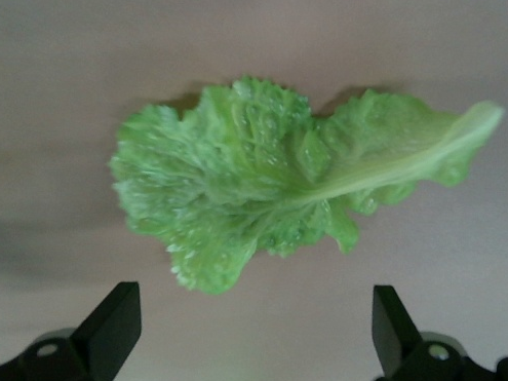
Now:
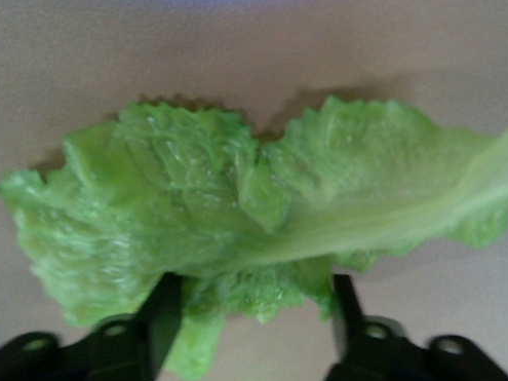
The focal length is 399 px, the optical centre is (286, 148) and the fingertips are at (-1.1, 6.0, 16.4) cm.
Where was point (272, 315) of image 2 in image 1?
[291, 252]
